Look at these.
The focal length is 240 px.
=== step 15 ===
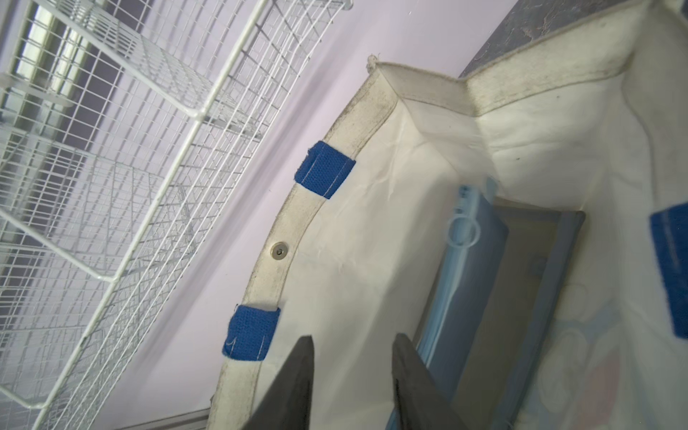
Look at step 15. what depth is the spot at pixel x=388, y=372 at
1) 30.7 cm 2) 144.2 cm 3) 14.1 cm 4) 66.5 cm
1
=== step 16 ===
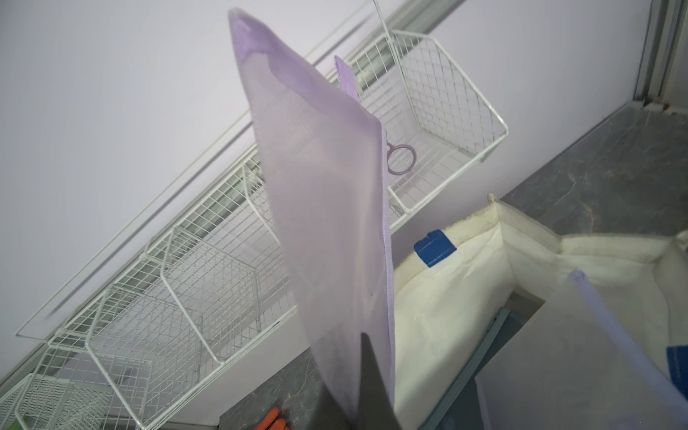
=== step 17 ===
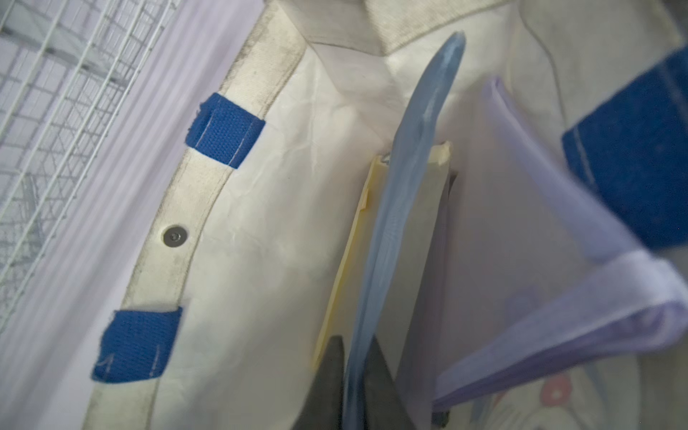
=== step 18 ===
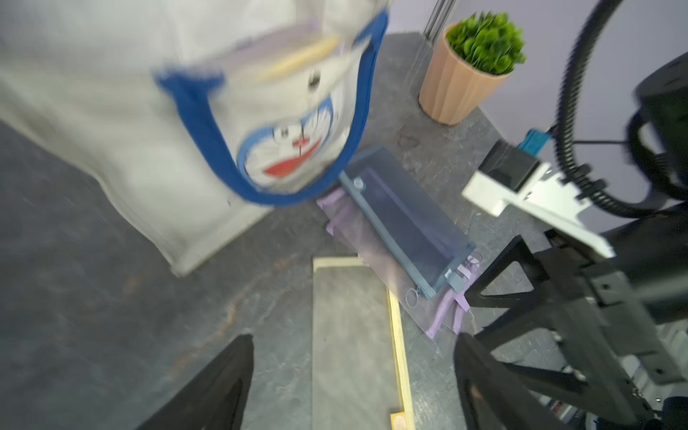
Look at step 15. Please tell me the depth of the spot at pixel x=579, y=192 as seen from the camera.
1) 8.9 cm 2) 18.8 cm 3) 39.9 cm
2
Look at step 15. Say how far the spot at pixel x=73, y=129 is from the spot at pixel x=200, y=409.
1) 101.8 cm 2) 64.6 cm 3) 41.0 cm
2
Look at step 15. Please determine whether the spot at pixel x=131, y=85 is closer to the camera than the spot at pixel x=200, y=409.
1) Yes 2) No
1
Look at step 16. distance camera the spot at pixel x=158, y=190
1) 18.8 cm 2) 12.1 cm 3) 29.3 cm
3
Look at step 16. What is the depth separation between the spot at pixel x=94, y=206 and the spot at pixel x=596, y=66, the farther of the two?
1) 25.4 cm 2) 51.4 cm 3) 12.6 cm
3
